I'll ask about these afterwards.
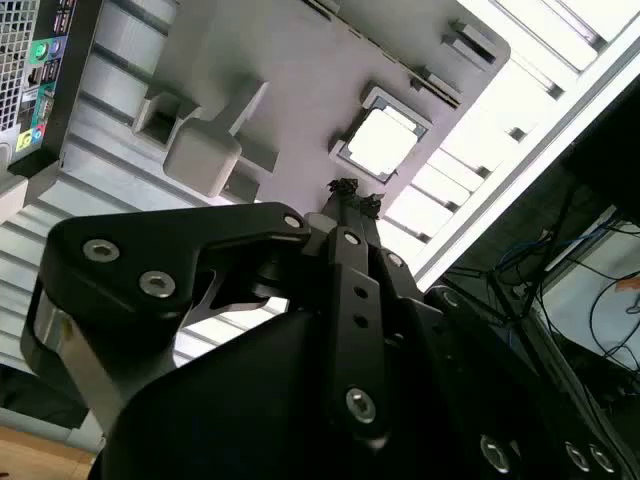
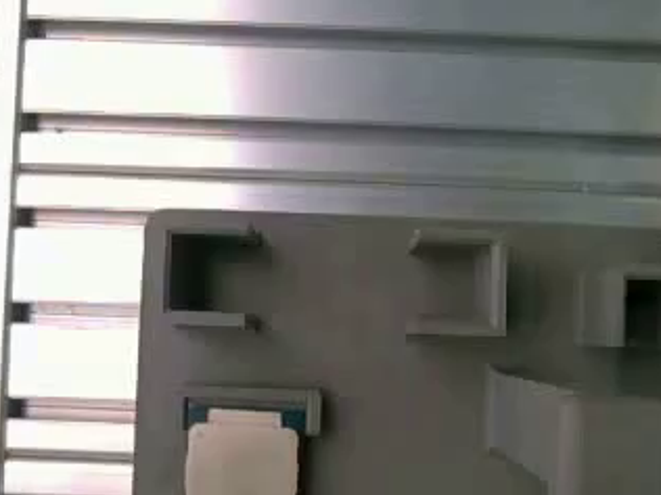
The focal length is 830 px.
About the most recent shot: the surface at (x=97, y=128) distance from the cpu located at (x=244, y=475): 15.6 centimetres.
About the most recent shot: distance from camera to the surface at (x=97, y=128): 35.3 centimetres.
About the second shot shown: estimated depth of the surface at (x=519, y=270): 33.8 centimetres.
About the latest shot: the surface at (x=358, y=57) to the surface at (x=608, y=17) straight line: 10.6 centimetres.
